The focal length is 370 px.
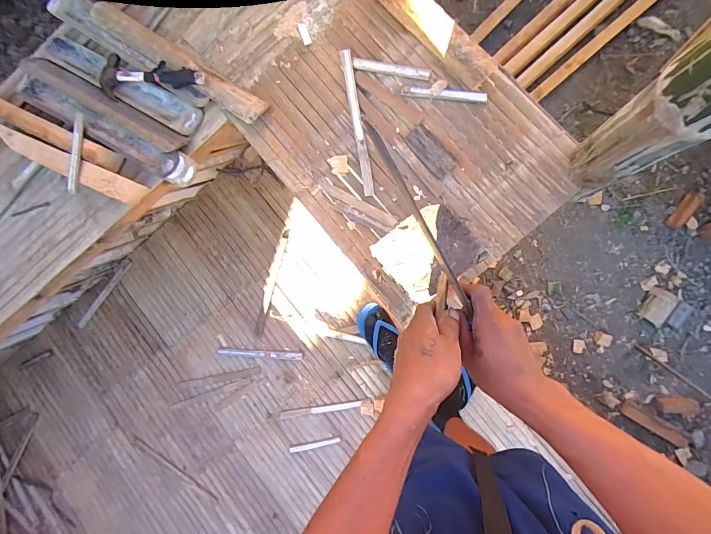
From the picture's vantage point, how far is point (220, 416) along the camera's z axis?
49.63 inches

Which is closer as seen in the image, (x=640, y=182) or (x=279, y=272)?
(x=279, y=272)

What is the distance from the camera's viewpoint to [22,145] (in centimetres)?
88.7

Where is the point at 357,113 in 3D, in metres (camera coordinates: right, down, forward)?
(0.003, -0.328, 0.787)

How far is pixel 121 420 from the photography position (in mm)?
1318

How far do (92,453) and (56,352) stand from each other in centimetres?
40.2

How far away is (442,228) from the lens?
0.47 m

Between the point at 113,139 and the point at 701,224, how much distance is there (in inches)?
77.33

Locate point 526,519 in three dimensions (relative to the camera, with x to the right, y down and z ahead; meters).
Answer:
(0.225, 0.331, 0.481)

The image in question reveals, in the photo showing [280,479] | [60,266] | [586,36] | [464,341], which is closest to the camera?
[464,341]

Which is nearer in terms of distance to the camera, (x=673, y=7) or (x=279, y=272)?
(x=279, y=272)

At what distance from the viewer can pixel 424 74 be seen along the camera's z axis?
77.5 cm

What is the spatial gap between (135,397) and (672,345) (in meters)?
1.99

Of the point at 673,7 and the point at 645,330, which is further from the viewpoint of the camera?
the point at 673,7

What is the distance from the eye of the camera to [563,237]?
1.44 meters

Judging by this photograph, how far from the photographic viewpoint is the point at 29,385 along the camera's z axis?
1.39m

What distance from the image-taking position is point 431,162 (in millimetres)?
751

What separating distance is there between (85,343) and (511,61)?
80.33 inches

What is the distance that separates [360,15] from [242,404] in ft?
3.89

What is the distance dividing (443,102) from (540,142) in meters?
0.21

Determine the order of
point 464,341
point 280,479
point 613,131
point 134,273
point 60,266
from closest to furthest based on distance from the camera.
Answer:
point 464,341 < point 613,131 < point 60,266 < point 280,479 < point 134,273

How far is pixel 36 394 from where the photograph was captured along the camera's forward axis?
54.36 inches

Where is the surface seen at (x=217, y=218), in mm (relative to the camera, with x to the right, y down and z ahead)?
(-502, -177, 1339)
